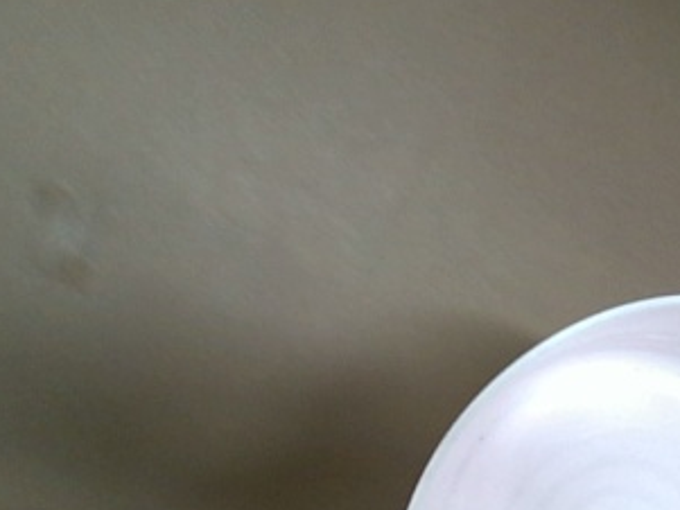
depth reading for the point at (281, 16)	276mm
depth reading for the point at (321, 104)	276mm
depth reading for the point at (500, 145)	280mm
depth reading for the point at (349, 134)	277mm
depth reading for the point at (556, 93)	282mm
